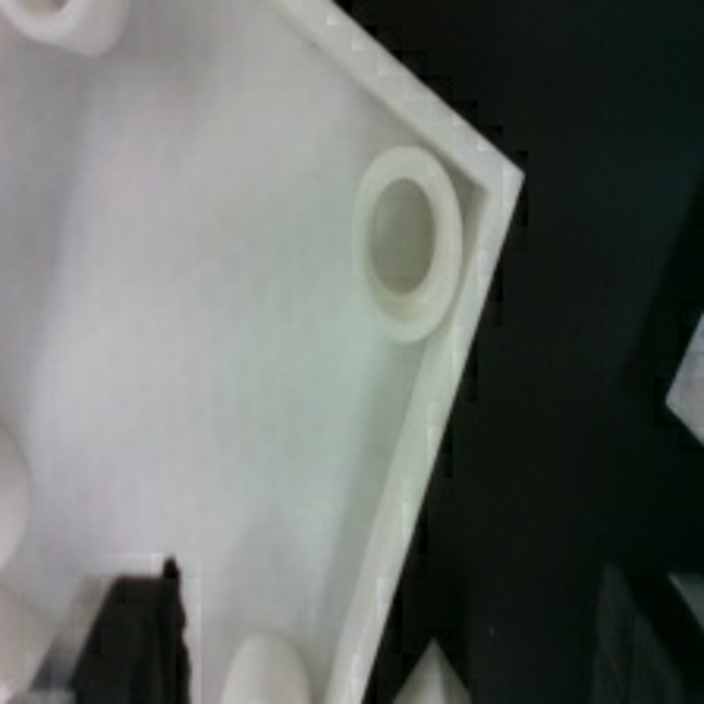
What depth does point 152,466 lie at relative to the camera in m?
0.19

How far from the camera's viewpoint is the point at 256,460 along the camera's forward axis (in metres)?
0.19

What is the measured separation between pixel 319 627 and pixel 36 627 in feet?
0.36

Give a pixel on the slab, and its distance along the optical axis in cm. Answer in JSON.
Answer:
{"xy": [221, 347], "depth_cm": 18.0}

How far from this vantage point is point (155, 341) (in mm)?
180

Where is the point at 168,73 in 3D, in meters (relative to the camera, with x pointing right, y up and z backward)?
(-0.064, 0.052, -0.168)

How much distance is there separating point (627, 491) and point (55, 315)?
0.21 meters

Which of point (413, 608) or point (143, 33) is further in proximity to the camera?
point (413, 608)

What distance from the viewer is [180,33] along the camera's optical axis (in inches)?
6.55

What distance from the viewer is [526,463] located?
0.618 feet

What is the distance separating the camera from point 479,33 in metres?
0.17

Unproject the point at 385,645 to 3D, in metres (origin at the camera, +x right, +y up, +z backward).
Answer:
(0.011, -0.067, -0.197)

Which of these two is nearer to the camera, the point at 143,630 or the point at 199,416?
the point at 143,630

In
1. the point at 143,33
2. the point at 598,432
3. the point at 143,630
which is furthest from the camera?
the point at 598,432

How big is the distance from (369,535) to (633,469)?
0.331 feet

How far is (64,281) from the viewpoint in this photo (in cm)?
17.7

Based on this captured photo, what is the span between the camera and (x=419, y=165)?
156 millimetres

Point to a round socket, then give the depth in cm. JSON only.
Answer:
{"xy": [410, 237], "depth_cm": 17.6}
